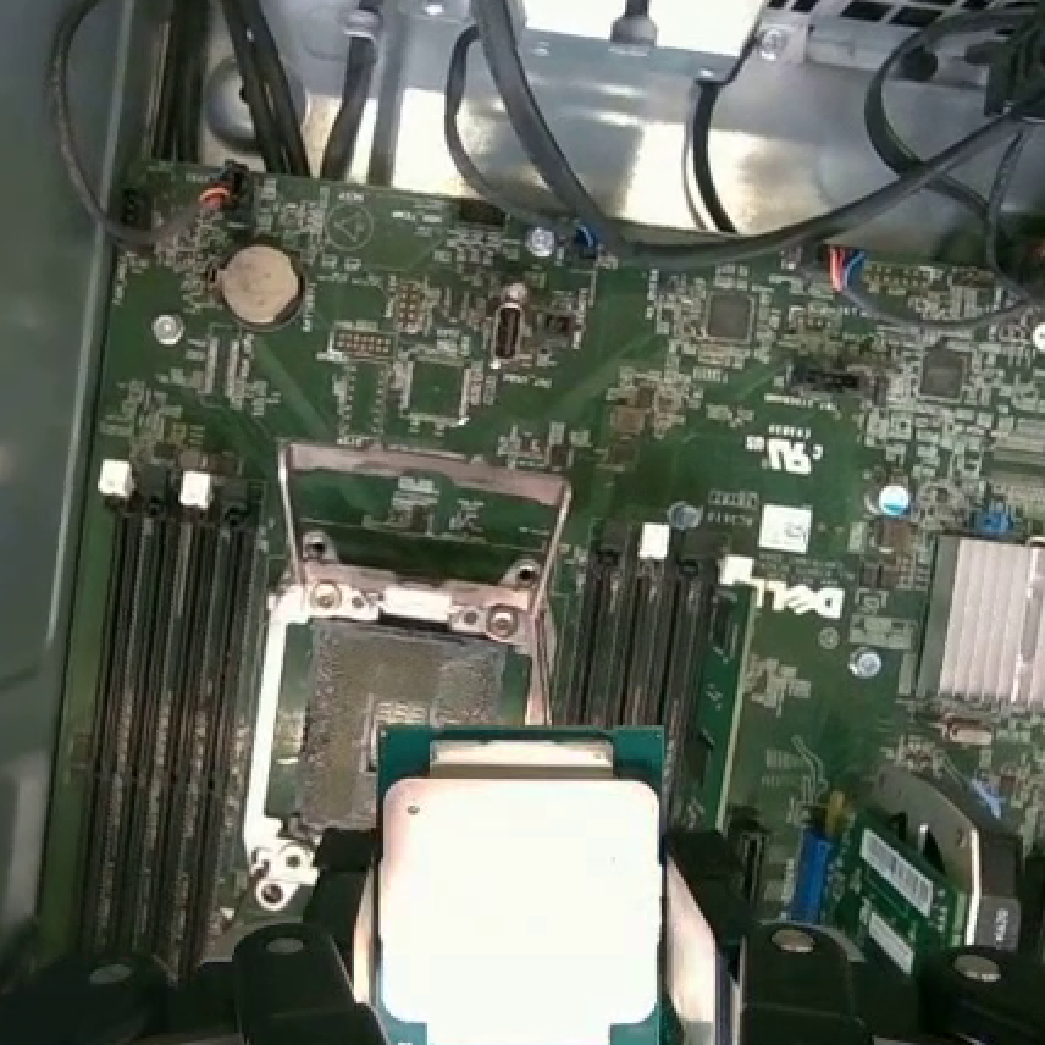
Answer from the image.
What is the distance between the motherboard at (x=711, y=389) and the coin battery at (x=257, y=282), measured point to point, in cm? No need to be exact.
Approximately 12 cm.
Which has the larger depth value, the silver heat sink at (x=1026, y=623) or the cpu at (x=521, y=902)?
The silver heat sink sits farther back.
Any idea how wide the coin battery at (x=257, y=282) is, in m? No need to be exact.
Roughly 0.02 m.
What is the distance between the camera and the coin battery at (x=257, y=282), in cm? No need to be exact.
About 25 cm.
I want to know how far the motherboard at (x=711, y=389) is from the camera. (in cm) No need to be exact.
Its depth is about 26 cm.
